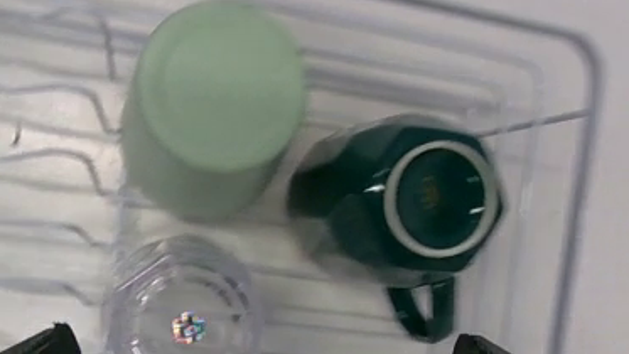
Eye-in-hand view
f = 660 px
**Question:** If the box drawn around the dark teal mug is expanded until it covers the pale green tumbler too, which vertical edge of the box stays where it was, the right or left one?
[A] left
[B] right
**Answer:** B

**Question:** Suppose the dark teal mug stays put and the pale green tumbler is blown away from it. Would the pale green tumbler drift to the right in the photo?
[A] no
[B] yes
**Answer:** A

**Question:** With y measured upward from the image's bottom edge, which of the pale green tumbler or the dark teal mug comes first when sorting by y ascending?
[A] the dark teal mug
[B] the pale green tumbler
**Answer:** A

